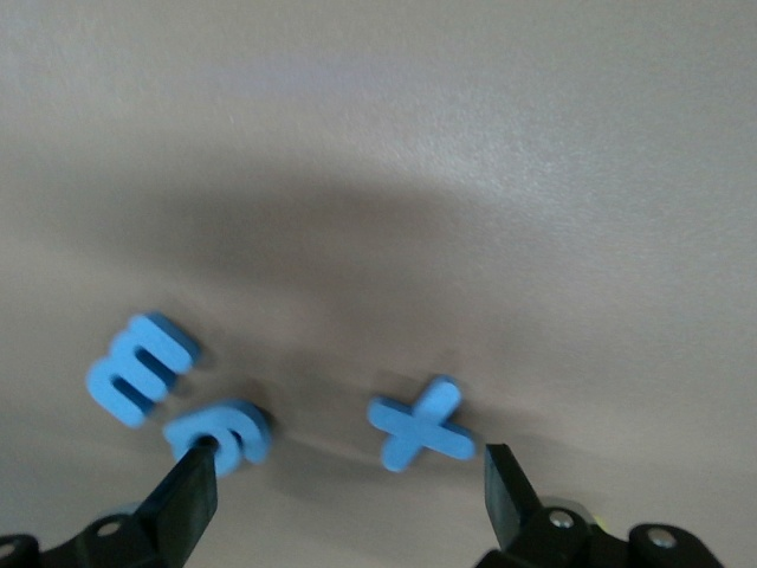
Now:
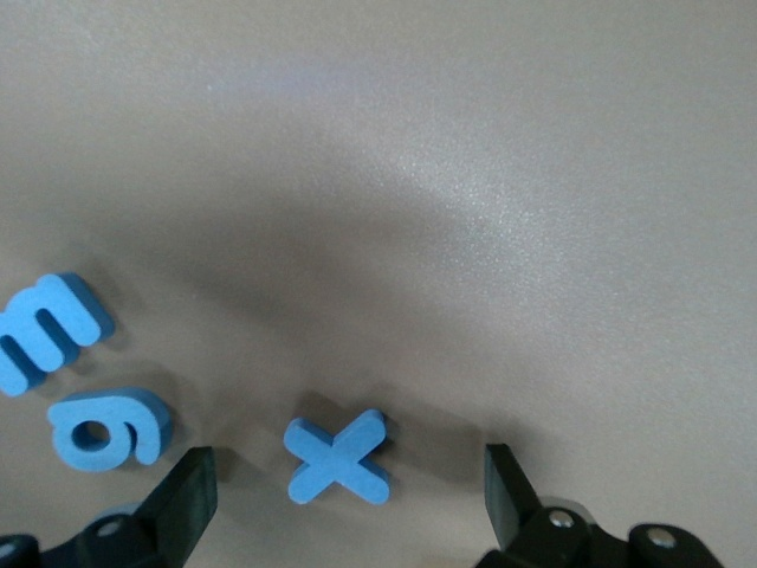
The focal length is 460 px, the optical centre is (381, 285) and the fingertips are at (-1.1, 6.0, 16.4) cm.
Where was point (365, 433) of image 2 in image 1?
[440, 398]
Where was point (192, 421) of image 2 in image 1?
[285, 419]
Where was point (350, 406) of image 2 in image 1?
[422, 375]
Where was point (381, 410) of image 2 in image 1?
[451, 374]
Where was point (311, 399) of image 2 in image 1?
[385, 377]
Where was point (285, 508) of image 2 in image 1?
[382, 476]
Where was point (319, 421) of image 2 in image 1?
[396, 395]
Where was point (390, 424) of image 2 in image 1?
[461, 385]
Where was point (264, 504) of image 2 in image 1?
[362, 476]
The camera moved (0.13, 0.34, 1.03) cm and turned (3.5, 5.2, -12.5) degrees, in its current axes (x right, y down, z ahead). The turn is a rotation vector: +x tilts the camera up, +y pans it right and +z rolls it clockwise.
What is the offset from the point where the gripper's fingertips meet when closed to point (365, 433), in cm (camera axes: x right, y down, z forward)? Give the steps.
In image 1: (440, 398)
Lens distortion: small
Corrected for the turn = (440, 398) rotated by (-3.5, -5.2, 12.5) degrees = (370, 433)
Disparity in x = 370 − 365 = 5 px, too small to triangulate
Depth by eye ≈ 13.8 cm
Right of the camera = (x − centre x) × depth ÷ focal length = (365 − 381) × 13.8 ÷ 460 = -0.5 cm
Down from the camera = (y − centre y) × depth ÷ focal length = (433 − 285) × 13.8 ÷ 460 = 4.4 cm
Offset = (right, down, depth) − fingertips = (-0.5, 4.4, 13.8) − (-1.1, 6.0, 16.4) = (0.6, -1.6, -2.6) cm
Is that point where the fingertips would close? no
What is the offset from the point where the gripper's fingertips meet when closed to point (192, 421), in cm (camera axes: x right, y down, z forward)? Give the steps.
In image 1: (285, 419)
Lens distortion: small, but the point shifts too little to triangulate reliably
Depth by eye ≈ 14.7 cm
Right of the camera = (x − centre x) × depth ÷ focal length = (192 − 381) × 14.7 ÷ 460 = -6.0 cm
Down from the camera = (y − centre y) × depth ÷ focal length = (421 − 285) × 14.7 ÷ 460 = 4.3 cm
Offset = (right, down, depth) − fingertips = (-6.0, 4.3, 14.7) − (-1.1, 6.0, 16.4) = (-4.9, -1.7, -1.7) cm
Is that point where the fingertips would close? no
